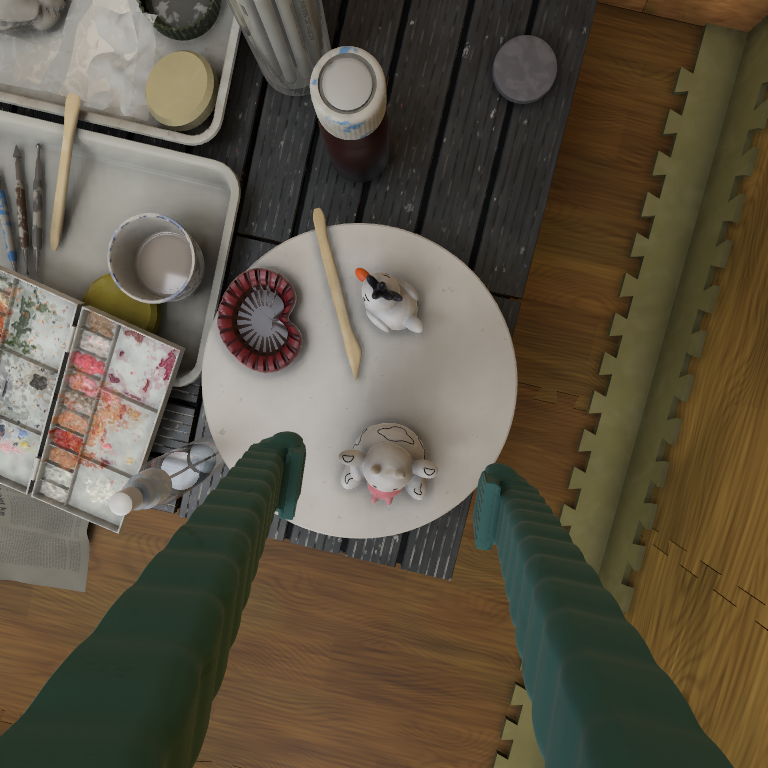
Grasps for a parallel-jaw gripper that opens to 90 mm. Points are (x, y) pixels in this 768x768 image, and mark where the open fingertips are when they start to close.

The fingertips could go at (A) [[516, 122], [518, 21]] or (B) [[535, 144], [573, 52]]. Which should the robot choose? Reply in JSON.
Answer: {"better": "A", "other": "slips"}

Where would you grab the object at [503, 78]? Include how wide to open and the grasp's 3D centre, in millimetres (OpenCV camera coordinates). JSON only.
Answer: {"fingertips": [[483, 53], [562, 90]], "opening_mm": 80, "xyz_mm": [127, -286, 432]}

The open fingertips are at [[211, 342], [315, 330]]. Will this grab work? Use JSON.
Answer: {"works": true}

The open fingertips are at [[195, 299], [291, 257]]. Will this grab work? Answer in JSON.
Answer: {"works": false, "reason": "slips"}

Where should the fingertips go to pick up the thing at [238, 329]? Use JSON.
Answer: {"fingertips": [[209, 329], [311, 314]]}

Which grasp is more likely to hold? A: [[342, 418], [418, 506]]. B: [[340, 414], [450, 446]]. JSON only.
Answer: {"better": "A", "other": "slips"}

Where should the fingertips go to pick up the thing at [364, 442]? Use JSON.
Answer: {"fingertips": [[329, 455], [448, 462]]}

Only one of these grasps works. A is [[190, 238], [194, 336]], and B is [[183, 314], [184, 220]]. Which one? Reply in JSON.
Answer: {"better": "B", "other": "finger_hits_object"}

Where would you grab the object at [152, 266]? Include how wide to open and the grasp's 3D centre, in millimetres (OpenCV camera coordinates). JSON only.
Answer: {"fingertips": [[161, 312], [191, 222]], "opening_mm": 90, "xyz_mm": [-197, -110, 448]}

